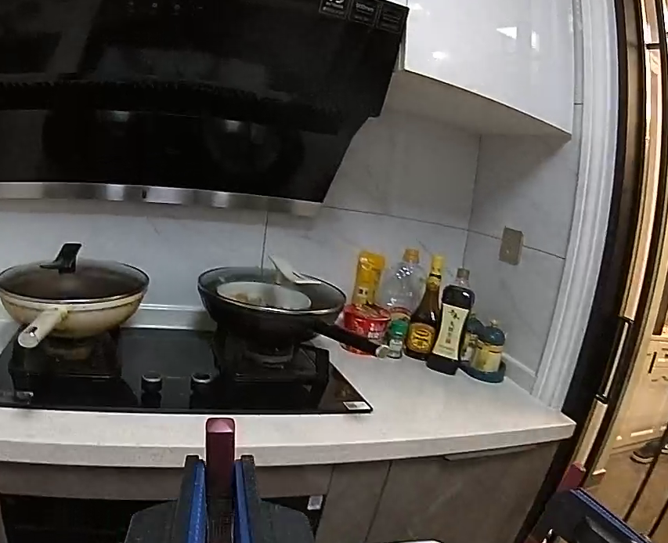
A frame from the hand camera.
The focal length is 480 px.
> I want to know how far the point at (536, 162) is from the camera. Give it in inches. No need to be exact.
49 in
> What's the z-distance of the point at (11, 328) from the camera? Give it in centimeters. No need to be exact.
98 cm
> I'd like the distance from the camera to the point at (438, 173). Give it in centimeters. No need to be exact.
144 cm
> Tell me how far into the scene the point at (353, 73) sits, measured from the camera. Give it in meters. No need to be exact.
0.89 m
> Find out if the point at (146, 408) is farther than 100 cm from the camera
no
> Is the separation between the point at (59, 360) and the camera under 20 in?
no
